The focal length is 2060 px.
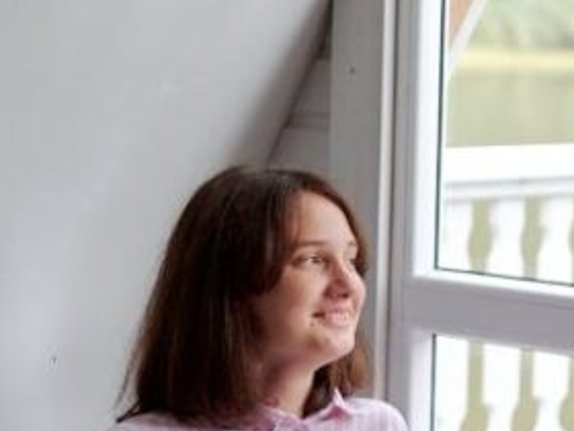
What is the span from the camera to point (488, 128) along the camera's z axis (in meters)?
2.89

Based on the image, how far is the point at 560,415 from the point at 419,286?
298 millimetres

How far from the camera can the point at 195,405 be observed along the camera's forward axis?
7.43 ft

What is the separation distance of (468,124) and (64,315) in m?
0.62

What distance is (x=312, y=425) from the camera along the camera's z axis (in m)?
2.34

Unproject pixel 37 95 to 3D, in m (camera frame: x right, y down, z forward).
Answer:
(-0.31, -0.15, 2.61)

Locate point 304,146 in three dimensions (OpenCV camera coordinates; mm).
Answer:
(26, -101, 3034)

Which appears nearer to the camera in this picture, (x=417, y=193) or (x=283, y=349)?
(x=283, y=349)

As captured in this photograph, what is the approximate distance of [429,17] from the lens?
2.87 meters

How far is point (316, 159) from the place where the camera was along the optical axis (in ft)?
9.93

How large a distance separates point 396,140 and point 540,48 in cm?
24

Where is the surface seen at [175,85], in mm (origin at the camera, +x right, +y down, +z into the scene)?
(-150, -175, 2777)

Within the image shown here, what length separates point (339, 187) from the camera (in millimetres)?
2952

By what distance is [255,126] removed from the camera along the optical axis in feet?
9.73

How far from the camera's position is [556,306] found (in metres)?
2.69

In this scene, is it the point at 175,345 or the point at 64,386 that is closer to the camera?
the point at 175,345

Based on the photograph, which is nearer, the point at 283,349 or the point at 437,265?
the point at 283,349

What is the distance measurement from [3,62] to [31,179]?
193 millimetres

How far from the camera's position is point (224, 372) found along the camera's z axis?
7.41ft

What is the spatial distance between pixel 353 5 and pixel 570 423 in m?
0.68

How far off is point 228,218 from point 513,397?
0.82m
